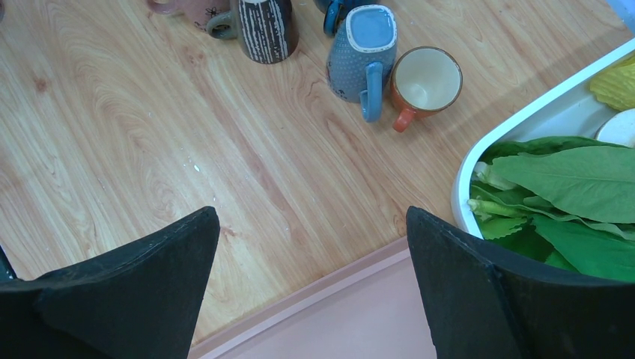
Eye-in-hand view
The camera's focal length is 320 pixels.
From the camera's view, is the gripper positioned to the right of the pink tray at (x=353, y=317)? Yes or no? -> No
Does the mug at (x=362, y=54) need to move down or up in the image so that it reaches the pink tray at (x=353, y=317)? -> Down
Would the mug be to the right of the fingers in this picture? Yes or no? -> Yes
